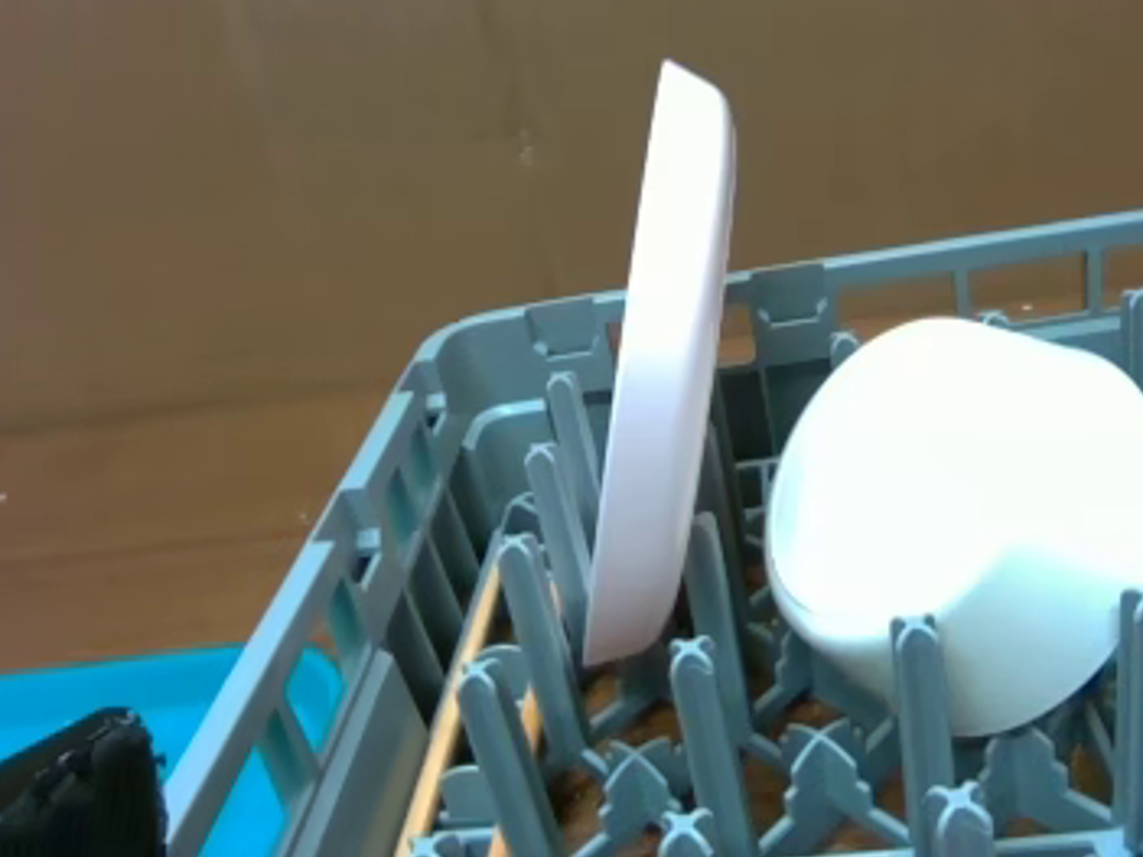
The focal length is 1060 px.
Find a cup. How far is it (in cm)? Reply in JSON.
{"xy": [968, 490], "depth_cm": 26.5}
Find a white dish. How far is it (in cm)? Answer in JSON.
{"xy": [685, 190], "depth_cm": 26.1}
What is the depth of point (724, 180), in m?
0.268
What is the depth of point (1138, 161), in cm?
57.2
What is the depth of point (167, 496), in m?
0.586
